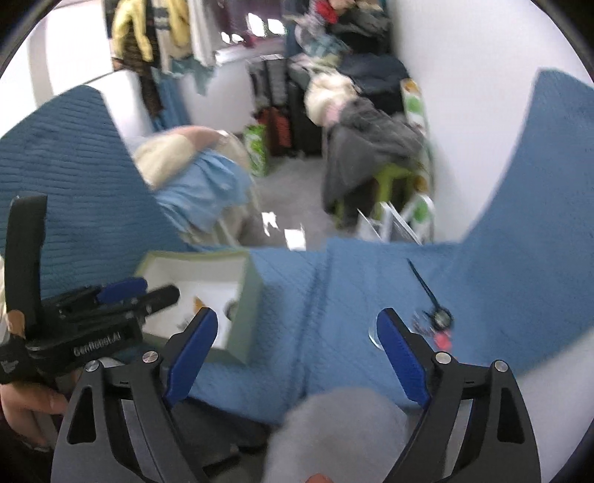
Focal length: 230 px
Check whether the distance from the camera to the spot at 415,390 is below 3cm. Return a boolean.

False

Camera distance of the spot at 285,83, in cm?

127.9cm.

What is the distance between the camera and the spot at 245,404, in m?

0.297m.

